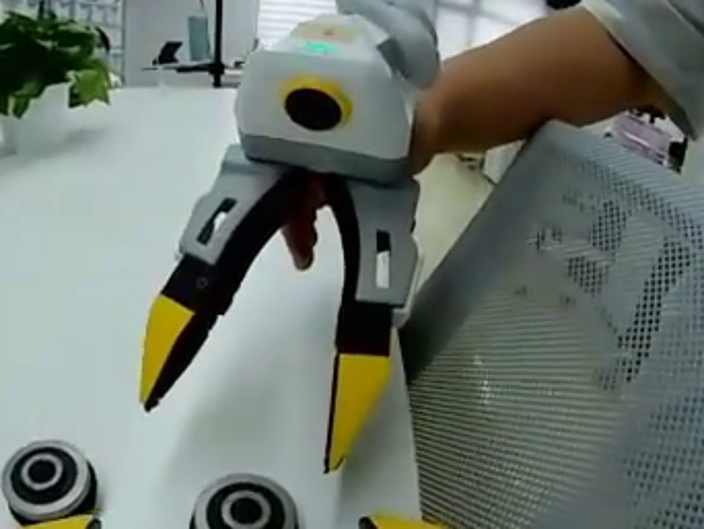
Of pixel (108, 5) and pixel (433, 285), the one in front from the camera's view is pixel (433, 285).
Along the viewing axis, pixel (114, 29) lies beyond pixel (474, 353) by 3.266 meters.
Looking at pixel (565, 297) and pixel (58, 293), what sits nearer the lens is pixel (565, 297).
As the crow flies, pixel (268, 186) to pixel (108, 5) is 4.604 meters.
